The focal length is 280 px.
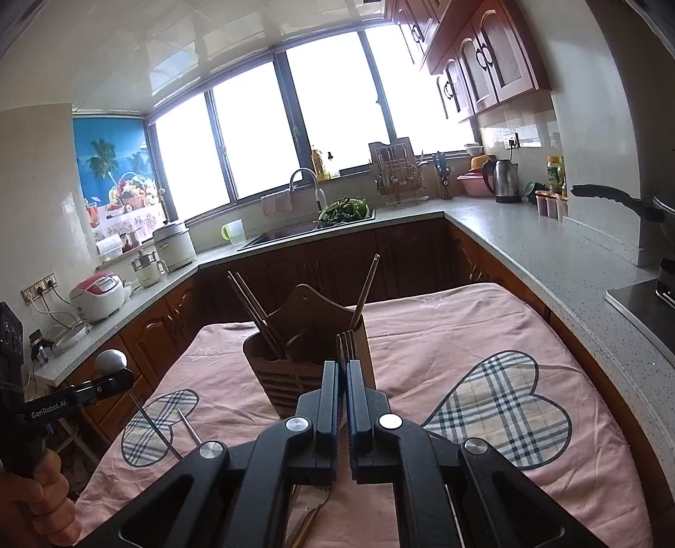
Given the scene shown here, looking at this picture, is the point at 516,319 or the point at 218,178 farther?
the point at 218,178

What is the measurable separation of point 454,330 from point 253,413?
0.36 m

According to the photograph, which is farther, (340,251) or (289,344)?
(340,251)

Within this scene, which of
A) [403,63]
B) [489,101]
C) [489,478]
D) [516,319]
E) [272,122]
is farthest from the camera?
[272,122]

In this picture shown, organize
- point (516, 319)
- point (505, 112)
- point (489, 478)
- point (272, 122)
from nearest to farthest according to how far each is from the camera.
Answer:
point (489, 478) < point (516, 319) < point (505, 112) < point (272, 122)

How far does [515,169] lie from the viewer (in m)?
1.06

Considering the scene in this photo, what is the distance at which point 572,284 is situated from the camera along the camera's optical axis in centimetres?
36.9

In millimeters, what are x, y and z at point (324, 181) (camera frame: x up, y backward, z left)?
(594, -1728, 84)

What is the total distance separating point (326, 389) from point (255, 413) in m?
0.34

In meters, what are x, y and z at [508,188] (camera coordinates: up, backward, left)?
(0.420, -1.101, -0.802)

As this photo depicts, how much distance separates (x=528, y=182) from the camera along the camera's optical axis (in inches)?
43.15

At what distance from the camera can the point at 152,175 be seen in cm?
192.6

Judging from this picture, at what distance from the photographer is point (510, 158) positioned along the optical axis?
3.982 feet

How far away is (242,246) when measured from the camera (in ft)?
5.25

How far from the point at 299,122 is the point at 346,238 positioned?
1.06m

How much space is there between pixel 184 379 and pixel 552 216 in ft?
3.91

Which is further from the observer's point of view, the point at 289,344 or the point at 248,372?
the point at 248,372

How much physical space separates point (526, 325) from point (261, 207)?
1.77 metres

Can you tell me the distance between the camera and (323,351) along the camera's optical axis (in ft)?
1.01

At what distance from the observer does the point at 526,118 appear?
962 millimetres

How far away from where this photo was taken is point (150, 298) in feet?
3.55

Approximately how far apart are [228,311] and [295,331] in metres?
1.37

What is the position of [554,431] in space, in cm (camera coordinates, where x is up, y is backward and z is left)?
(-16.7, -19.9, -24.1)
